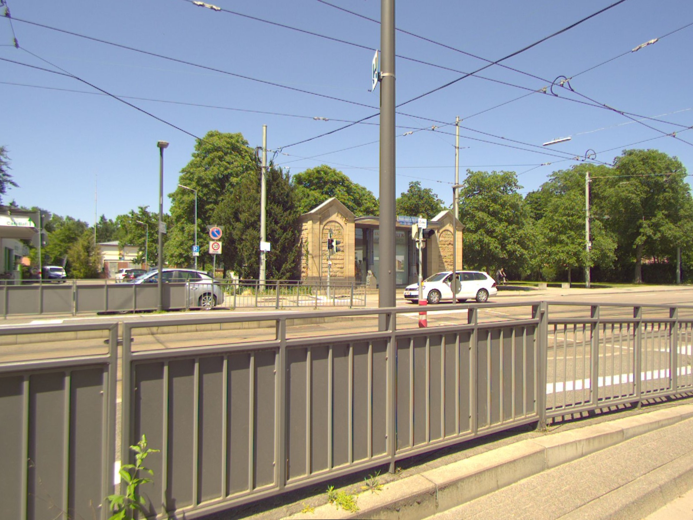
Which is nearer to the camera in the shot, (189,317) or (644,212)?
(189,317)

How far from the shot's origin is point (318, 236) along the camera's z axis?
953 inches

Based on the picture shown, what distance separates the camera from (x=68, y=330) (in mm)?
8716

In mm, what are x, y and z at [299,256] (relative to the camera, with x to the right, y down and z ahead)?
(-2804, -212, 25086)

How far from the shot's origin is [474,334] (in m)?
9.49

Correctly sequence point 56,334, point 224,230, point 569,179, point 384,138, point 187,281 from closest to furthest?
point 384,138 < point 56,334 < point 187,281 < point 224,230 < point 569,179

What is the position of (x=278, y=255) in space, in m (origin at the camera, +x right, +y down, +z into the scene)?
(-3.87, -0.25, 24.03)

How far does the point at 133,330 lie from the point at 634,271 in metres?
54.0

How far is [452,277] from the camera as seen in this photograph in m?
17.0

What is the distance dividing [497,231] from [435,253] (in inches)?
240

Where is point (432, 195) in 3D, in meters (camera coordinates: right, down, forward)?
(8.63, -6.23, 42.88)

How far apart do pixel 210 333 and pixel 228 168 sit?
29614 millimetres

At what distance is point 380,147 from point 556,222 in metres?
42.6

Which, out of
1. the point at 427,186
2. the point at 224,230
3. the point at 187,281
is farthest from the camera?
the point at 427,186

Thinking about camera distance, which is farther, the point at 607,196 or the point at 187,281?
the point at 607,196

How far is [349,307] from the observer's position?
48.0ft

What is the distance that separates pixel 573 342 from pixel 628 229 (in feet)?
164

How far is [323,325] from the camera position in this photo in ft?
36.4

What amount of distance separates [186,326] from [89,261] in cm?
6391

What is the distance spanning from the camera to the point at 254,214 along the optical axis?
79.0ft

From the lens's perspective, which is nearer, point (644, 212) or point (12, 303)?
point (12, 303)

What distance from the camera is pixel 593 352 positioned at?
24.0 feet

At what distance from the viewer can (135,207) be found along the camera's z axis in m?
57.7
